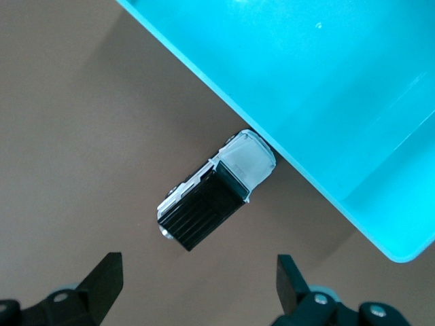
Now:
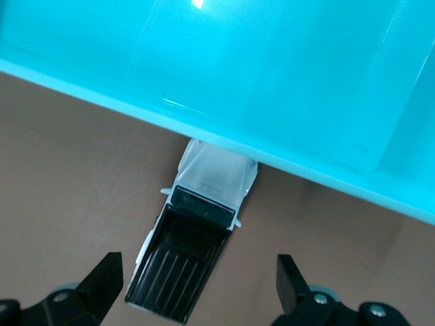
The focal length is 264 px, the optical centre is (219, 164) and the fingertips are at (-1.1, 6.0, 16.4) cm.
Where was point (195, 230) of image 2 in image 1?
[224, 193]
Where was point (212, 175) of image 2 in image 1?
[244, 163]
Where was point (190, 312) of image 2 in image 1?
[196, 244]
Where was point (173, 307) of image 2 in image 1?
[188, 236]
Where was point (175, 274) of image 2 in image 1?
[199, 216]
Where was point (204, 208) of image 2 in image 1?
[232, 182]
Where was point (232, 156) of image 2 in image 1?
[262, 156]
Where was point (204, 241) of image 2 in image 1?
[226, 202]
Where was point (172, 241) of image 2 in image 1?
[206, 194]
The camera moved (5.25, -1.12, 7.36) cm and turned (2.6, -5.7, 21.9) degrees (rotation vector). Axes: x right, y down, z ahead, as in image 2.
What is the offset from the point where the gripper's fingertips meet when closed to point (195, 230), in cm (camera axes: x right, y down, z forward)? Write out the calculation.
Same point in image 1: (224, 193)
Lens distortion: small
Corrected for the turn = (224, 193) rotated by (-2.6, 5.7, -21.9) degrees = (263, 196)
Disparity in x = 263 - 195 = 68 px
Pixels from centre = 263 - 219 = 44 px
Depth = (focal length * move right - pixels from centre * move ahead) / disparity = (264 * 5.25 - 44 * 7.36) / 68 = (1386 - 323.84) / 68 = 1062.16 / 68 = 15.6 cm
Right of the camera = (x - centre x) * depth / focal length = (195 - 219) * 15.6 / 264 = -1.4 cm
Down from the camera = (y - centre y) * depth / focal length = (230 - 164) * 15.6 / 264 = 3.9 cm
Offset = (right, down, depth) - fingertips = (-1.4, 3.9, 15.6) - (-1.1, 6.0, 16.4) = (-0.3, -2.1, -0.8) cm
Is that point where the fingertips would close? no
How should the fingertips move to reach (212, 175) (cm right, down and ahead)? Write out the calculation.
Same point in image 1: (244, 163)
Lens distortion: small
Corrected for the turn = (244, 163) rotated by (-2.6, 5.7, -21.9) degrees = (270, 160)
Disparity in x = 270 - 212 = 58 px
Pixels from centre = 270 - 219 = 51 px
Depth = (focal length * move right - pixels from centre * move ahead) / disparity = (264 * 5.25 - 51 * 7.36) / 58 = (1386 - 375.36) / 58 = 1010.64 / 58 = 17.4 cm
Right of the camera = (x - centre x) * depth / focal length = (212 - 219) * 17.4 / 264 = -0.5 cm
Down from the camera = (y - centre y) * depth / focal length = (175 - 164) * 17.4 / 264 = 0.7 cm
Offset = (right, down, depth) - fingertips = (-0.5, 0.7, 17.4) - (-1.1, 6.0, 16.4) = (0.6, -5.3, 1.0) cm
Is that point where the fingertips would close? no
